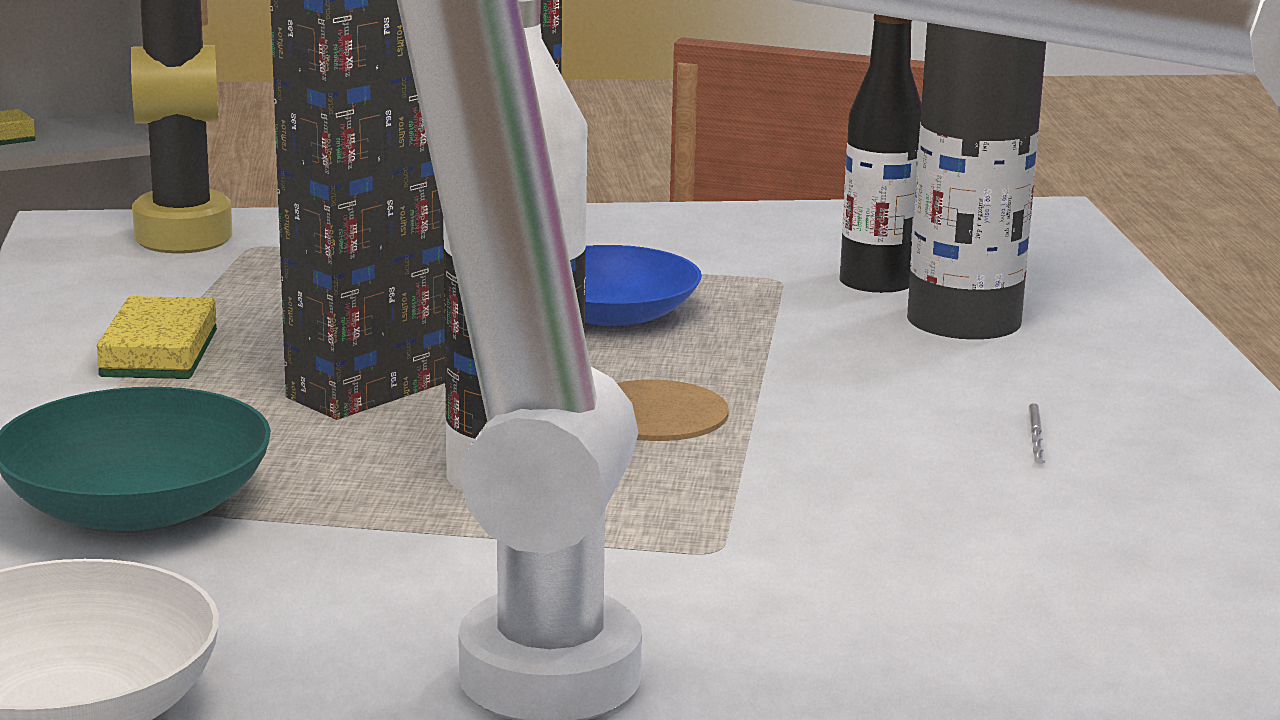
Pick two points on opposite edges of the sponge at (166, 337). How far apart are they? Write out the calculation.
Real span ≈ 7.9 cm
Edges: (102, 336), (211, 338)
Apparent span = √((211 − 102)² + (338 − 336)²) = 109 px
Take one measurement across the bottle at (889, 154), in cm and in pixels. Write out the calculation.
Real span ≈ 5.5 cm
Edges: (847, 151), (917, 156)
Apparent span = √((917 − 847)² + (156 − 151)²) = 70 px
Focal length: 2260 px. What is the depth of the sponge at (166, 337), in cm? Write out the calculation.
Depth = focal length × real span / apparent span = 2260 × 7.9 / 109 = 163.8 cm
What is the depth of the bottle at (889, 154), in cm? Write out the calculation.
Depth = focal length × real span / apparent span = 2260 × 5.5 / 70 = 177.6 cm
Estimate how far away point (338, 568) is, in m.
1.325
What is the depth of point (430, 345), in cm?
157.6
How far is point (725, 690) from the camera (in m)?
1.201
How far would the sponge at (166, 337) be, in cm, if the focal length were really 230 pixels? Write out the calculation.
Depth = focal length × real span / apparent span = 230 × 7.9 / 109 = 16.7 cm
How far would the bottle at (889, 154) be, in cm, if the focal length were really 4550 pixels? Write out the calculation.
Depth = focal length × real span / apparent span = 4550 × 5.5 / 70 = 357.5 cm
